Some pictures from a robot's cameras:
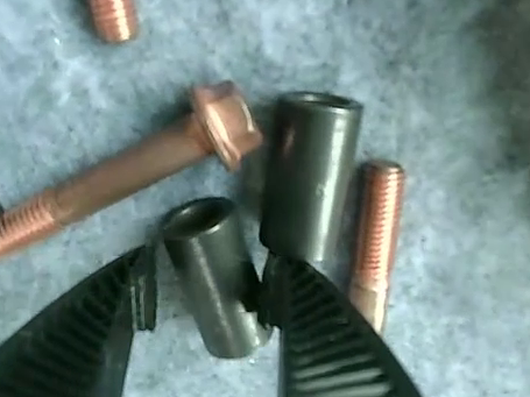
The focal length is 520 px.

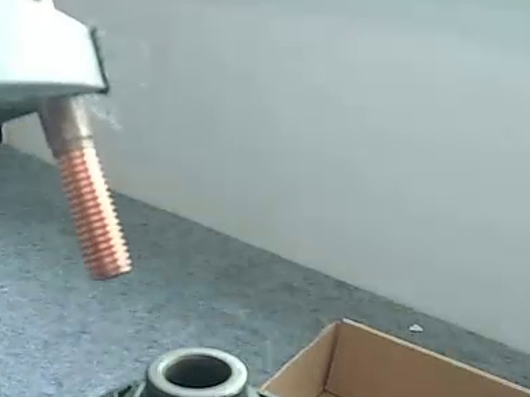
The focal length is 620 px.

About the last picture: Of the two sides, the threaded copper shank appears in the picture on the left.
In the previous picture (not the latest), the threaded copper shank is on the right.
